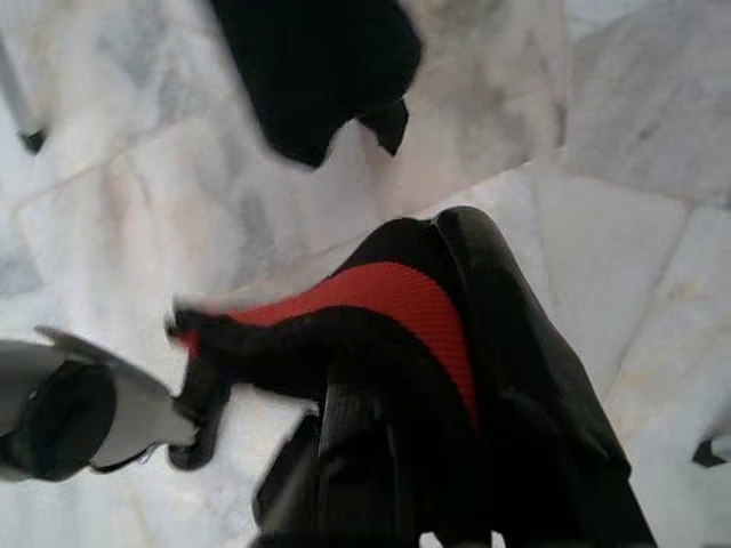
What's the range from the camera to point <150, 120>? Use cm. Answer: Its depth is about 71.0 centimetres.
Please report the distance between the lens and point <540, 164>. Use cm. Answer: Roughly 67.5 centimetres.
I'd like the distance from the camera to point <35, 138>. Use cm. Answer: It's about 70.4 centimetres away.
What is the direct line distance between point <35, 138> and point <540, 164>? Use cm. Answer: approx 76.1 centimetres
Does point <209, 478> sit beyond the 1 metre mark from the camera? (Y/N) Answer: N
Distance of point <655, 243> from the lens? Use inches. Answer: Looks like 26.0 inches.
